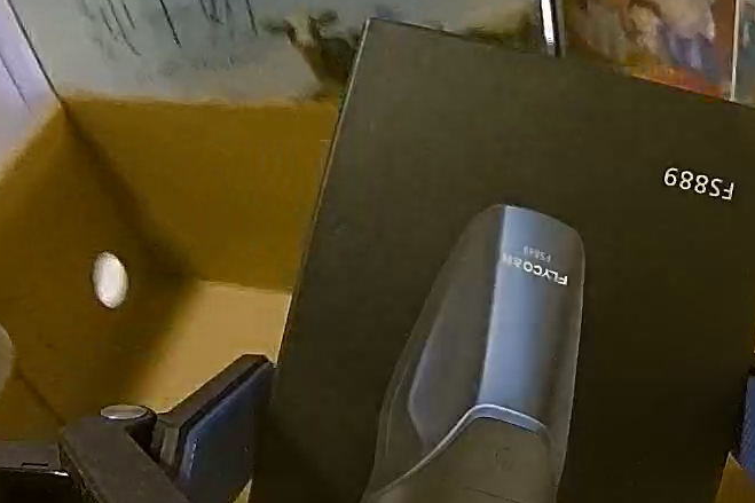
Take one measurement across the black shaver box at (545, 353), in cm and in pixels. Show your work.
Physical span ≈ 6.5 cm
Endpoints: (292, 298), (741, 396)
Span in the image = √((741 − 292)² + (396 − 298)²) = 460 px
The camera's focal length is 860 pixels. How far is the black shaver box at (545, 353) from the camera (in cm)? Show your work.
Depth = focal length × physical span ÷ span in the image = 860 × 6.5 ÷ 460 = 12.2 cm
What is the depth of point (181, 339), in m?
0.407
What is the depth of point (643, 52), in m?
0.469
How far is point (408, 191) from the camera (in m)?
0.118
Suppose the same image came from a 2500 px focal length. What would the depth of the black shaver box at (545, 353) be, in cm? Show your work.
Depth = focal length × physical span ÷ span in the image = 2500 × 6.5 ÷ 460 = 35.3 cm
